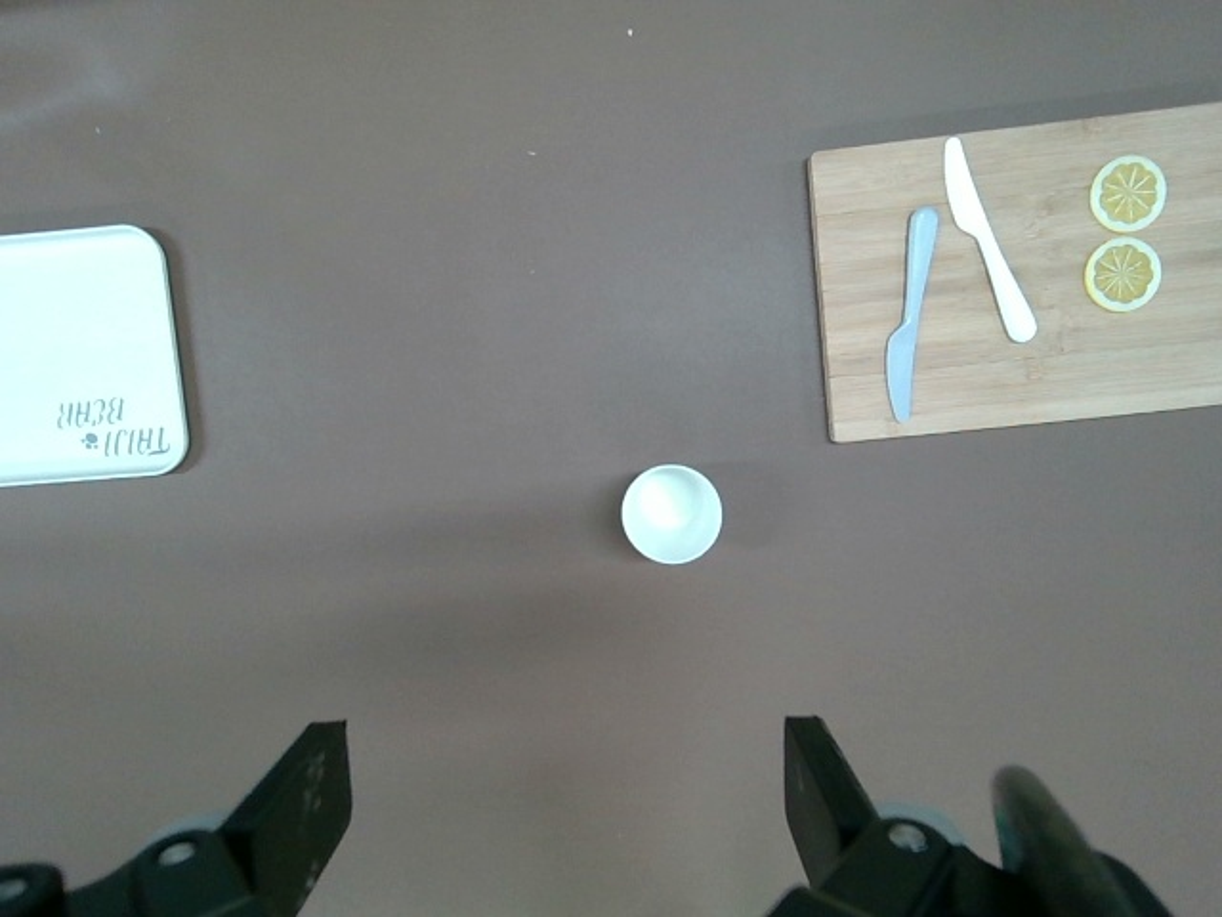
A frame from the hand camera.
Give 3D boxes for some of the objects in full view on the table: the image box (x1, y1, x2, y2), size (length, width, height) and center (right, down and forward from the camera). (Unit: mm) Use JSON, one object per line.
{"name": "white cup", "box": [621, 464, 722, 564], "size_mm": [75, 72, 66], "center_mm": [48, 41, 608]}

